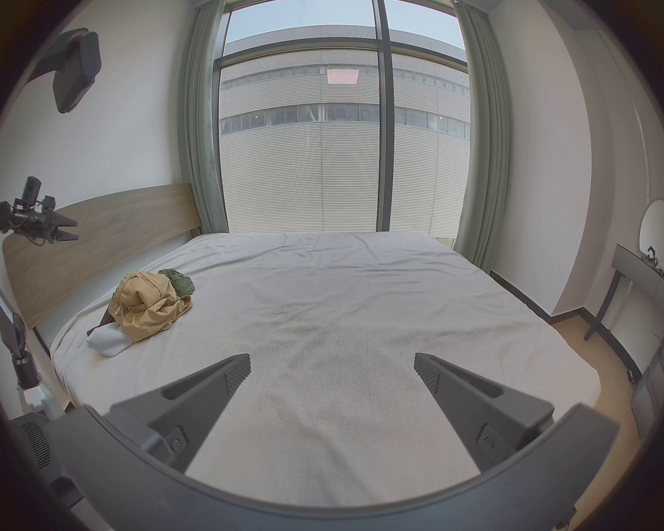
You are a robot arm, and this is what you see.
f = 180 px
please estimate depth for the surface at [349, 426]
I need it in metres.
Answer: 0.230 metres.
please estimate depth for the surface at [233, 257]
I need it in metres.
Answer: 0.891 metres.
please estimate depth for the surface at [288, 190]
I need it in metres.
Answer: 1.422 metres.
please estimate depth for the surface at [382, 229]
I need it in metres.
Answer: 1.410 metres.
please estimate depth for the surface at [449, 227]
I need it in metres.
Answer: 1.405 metres.
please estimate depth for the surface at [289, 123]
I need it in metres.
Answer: 1.196 metres.
